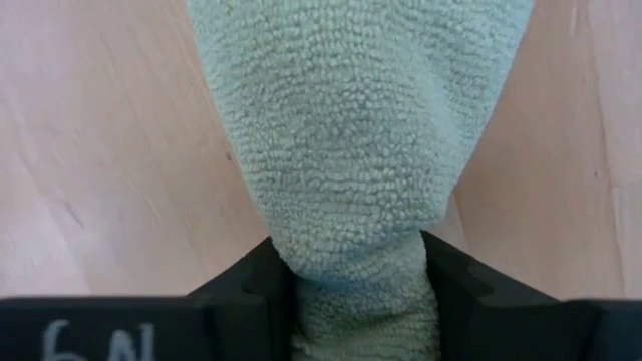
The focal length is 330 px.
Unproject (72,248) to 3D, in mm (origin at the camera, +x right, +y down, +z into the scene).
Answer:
(-85, 23, 110)

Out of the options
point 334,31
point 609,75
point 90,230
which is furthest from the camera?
point 90,230

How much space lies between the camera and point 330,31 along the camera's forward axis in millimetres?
62

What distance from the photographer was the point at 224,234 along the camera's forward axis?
0.104 metres

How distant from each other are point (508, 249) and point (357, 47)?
0.249 feet

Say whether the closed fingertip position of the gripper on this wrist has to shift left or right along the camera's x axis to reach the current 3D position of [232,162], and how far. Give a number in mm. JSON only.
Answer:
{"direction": "left", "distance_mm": 38}

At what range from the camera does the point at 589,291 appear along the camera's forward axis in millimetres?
95

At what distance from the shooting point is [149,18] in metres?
0.089

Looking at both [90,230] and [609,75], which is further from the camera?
[90,230]

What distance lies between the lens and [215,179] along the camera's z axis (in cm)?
10.0

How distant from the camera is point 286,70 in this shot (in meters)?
0.064

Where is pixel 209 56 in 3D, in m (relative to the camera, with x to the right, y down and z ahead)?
(-0.025, -0.028, 0.071)

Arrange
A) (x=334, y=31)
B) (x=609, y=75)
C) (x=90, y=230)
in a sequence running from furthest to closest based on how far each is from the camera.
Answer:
(x=90, y=230)
(x=609, y=75)
(x=334, y=31)

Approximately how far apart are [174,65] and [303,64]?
4.9cm

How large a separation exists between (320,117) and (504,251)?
0.239ft

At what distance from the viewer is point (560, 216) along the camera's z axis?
95 millimetres

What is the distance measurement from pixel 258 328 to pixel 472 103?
66mm

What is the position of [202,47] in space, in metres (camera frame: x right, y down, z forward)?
(-0.027, -0.030, 0.072)

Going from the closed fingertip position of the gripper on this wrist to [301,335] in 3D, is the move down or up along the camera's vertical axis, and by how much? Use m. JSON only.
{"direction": "down", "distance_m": 0.020}

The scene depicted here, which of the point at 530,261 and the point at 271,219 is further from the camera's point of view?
the point at 530,261

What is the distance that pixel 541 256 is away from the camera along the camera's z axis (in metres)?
0.096

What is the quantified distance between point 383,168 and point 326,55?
0.025 meters

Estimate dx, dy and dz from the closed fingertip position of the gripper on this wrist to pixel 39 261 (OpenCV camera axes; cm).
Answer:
(-10.9, 0.9, 0.3)

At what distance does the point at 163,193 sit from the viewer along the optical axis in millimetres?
102

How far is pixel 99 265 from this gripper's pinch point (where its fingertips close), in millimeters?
88

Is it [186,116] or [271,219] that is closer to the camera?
[271,219]

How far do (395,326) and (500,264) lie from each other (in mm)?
47
